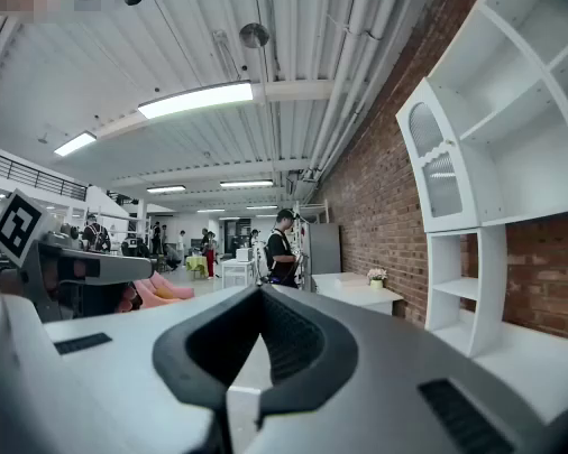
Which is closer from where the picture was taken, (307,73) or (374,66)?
(374,66)

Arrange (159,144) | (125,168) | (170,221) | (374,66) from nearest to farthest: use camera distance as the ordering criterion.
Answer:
(374,66)
(159,144)
(125,168)
(170,221)

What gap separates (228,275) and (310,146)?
9.844ft

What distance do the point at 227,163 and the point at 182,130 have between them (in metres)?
1.31

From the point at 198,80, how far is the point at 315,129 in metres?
1.79

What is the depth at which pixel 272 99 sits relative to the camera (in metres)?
1.40

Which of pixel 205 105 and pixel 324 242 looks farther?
pixel 324 242

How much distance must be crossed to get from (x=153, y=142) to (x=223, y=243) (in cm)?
354.6

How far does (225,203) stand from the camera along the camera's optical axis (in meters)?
4.80

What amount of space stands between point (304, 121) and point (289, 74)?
2.833ft

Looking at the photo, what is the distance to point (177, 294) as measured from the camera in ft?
6.23

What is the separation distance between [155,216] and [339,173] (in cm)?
591.3

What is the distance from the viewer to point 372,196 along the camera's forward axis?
66.97 inches

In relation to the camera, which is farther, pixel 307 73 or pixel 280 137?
pixel 280 137

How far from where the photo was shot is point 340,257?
2.82 meters

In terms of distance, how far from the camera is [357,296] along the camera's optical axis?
55.40 inches

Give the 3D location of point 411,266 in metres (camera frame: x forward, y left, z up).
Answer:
(1.168, -0.984, -0.326)

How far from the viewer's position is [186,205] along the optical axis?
474.6 centimetres

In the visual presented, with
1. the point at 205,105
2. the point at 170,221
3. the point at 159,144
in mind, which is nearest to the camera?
the point at 205,105

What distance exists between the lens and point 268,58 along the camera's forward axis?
108.3 cm

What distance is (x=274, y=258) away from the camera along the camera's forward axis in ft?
6.12

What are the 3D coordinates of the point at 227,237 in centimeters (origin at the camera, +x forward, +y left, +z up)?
(509.2, 176.5, -34.3)

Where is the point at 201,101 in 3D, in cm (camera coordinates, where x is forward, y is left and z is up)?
(112.0, 71.5, 110.3)
